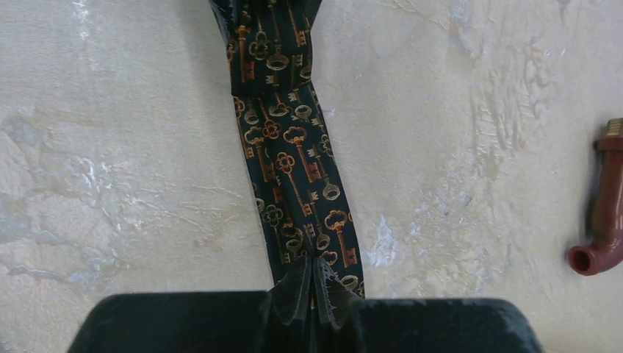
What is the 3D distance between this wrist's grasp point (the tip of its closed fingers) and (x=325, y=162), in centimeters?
5.0

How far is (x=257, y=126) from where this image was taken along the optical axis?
0.560ft

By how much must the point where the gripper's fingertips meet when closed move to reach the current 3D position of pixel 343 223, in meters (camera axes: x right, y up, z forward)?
(0.016, 0.014, 0.016)

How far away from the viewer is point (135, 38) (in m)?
0.17

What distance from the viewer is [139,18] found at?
0.16 meters

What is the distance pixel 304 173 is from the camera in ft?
0.54

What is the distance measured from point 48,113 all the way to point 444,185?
227mm

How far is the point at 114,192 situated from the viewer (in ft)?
0.55

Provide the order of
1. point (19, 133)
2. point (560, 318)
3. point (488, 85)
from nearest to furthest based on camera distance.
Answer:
point (19, 133), point (488, 85), point (560, 318)

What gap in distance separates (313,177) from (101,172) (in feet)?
0.37

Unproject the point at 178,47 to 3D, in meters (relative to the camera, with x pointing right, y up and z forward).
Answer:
(-0.074, 0.071, 0.169)

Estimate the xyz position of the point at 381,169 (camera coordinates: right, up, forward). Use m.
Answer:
(0.040, 0.007, 0.198)

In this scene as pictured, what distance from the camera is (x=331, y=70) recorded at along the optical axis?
0.611ft

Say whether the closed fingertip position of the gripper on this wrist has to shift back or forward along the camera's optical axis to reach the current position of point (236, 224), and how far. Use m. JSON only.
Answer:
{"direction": "forward", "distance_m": 0.037}

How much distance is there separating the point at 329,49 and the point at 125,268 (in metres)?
0.17

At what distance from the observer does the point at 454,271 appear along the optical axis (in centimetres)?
21.4

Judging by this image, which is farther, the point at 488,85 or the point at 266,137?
the point at 488,85

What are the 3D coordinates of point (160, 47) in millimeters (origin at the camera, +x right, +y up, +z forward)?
(-83, 70, 167)

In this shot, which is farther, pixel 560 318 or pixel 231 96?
pixel 560 318

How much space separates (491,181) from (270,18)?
17.3cm

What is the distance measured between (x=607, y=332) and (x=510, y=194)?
5.72 inches

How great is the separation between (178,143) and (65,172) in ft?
0.19

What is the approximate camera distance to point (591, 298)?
240mm

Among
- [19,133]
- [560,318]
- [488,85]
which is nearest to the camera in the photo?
[19,133]

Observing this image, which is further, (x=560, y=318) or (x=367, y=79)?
(x=560, y=318)

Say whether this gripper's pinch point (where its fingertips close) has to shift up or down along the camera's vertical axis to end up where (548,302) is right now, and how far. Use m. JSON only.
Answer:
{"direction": "down", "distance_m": 0.054}

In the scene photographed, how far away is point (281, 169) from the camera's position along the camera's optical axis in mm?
164
